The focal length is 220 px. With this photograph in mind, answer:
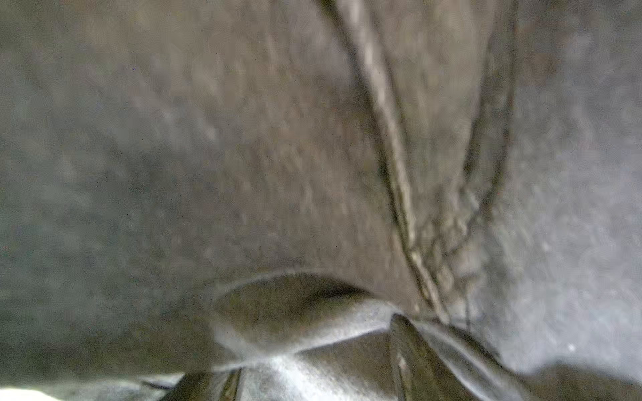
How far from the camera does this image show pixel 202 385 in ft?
0.200

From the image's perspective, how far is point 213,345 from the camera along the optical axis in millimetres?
79

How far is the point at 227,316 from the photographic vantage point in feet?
0.261

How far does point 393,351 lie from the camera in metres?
0.094
